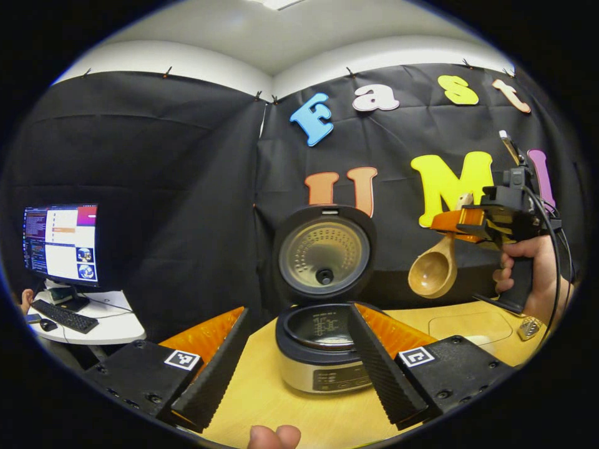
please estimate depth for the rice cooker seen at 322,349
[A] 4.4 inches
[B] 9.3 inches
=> [B] 9.3 inches
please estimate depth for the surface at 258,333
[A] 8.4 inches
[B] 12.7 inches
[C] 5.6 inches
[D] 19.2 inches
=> [D] 19.2 inches
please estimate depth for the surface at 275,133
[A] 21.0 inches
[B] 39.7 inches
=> [B] 39.7 inches
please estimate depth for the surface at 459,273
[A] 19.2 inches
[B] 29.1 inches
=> [A] 19.2 inches
